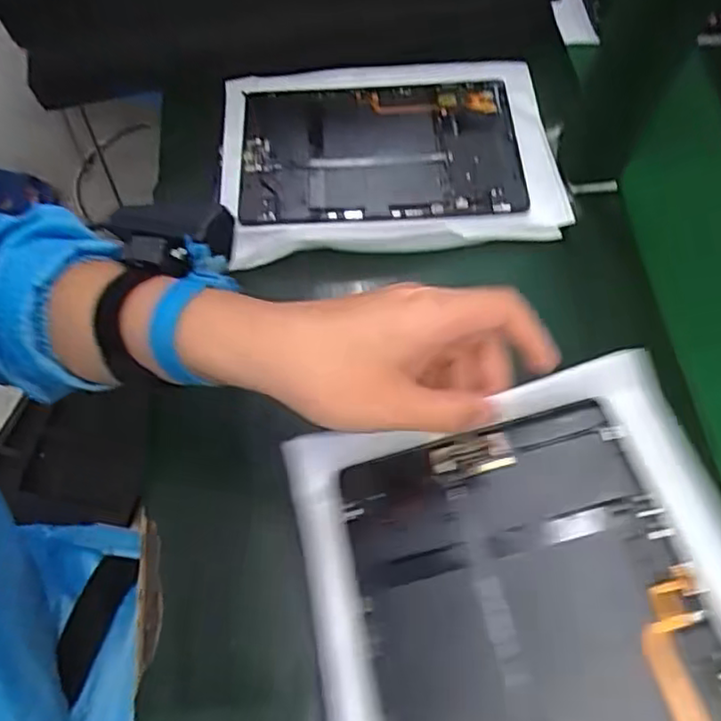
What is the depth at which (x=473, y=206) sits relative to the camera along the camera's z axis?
55.0 cm

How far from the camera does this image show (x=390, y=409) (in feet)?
1.073

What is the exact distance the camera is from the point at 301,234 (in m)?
0.537

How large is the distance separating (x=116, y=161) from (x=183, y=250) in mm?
1213

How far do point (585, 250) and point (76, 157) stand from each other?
4.326 feet

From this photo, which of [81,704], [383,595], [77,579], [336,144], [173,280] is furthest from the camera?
[336,144]

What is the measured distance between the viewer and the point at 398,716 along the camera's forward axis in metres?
0.292

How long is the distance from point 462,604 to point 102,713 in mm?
323

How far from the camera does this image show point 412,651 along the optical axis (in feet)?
1.015

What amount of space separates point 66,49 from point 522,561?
0.576 metres

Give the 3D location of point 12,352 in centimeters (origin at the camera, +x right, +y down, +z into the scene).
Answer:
(-20.2, -0.4, 38.2)

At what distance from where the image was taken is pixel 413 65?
2.146ft

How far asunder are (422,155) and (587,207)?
15.0 centimetres

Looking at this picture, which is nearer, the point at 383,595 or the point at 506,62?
the point at 383,595

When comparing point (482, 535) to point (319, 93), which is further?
point (319, 93)

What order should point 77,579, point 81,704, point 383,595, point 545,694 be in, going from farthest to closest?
1. point 77,579
2. point 81,704
3. point 383,595
4. point 545,694

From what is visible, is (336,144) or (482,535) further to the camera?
(336,144)

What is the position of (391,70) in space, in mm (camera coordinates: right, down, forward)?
(31, -289, 659)

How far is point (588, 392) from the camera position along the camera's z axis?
1.191 feet

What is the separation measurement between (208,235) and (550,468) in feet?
0.762

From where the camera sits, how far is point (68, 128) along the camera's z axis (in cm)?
146.5

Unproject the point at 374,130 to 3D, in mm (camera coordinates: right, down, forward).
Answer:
(13, -218, 623)

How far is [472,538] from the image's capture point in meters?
0.340
